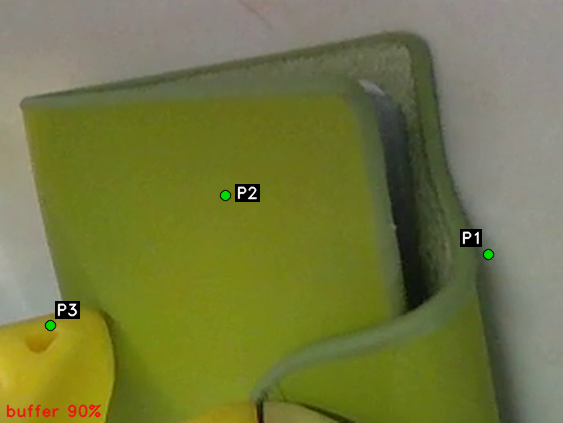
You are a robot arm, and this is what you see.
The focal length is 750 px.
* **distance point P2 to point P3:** 40 millimeters
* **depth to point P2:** 98 millimeters
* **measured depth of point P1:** 89 millimeters
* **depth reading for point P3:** 117 millimeters
